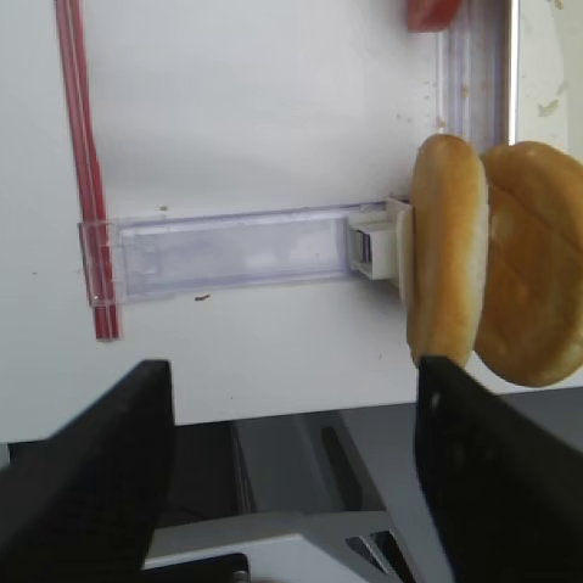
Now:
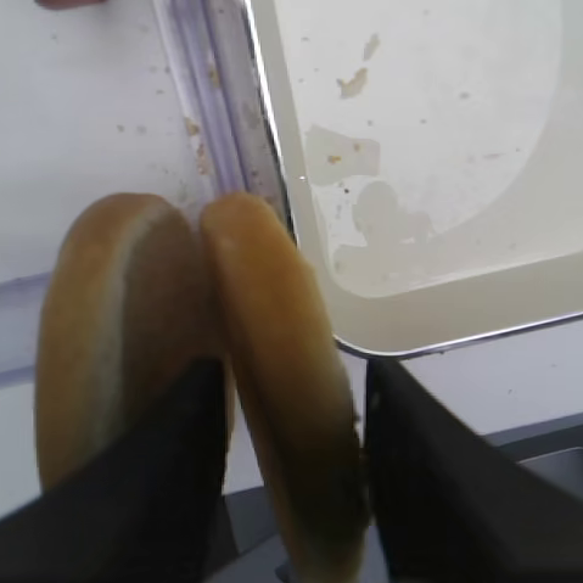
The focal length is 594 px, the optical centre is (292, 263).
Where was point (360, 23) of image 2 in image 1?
[558, 72]
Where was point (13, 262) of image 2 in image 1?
[308, 195]
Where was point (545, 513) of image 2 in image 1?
on the gripper
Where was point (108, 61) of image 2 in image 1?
[402, 74]
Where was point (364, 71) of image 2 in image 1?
[557, 101]
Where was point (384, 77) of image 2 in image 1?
[567, 108]
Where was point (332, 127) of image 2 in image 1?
[530, 135]
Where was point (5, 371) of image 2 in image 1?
[278, 275]
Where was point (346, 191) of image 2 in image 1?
hidden
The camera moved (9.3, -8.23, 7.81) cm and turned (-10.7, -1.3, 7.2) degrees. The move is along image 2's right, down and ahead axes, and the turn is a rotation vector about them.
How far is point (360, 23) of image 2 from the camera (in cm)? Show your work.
Same point in image 1: (558, 72)
Lens distortion: small
Without the rotation = (558, 72) rotated by (10.7, 1.3, -7.2) degrees = (563, -100)
Shift in x = 563 - 360 = 203 px
Pixels from centre = 563 - 292 = 271 px
Depth = (focal length * move right - pixels from centre * move ahead) / shift = (594 * 9.3 - 271 * 7.81) / 203 = (5524.2 - 2116.51) / 203 = 3407.69 / 203 = 16.8 cm
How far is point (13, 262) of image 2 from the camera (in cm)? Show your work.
Same point in image 1: (308, 195)
Lens distortion: small
Without the rotation = (308, 195) rotated by (10.7, 1.3, -7.2) degrees = (306, 77)
Shift in x = 306 - 13 = 293 px
Pixels from centre = 306 - 292 = 14 px
Depth = (focal length * move right - pixels from centre * move ahead) / shift = (594 * 9.3 - 14 * 7.81) / 293 = (5524.2 - 109.34) / 293 = 5414.86 / 293 = 18.5 cm
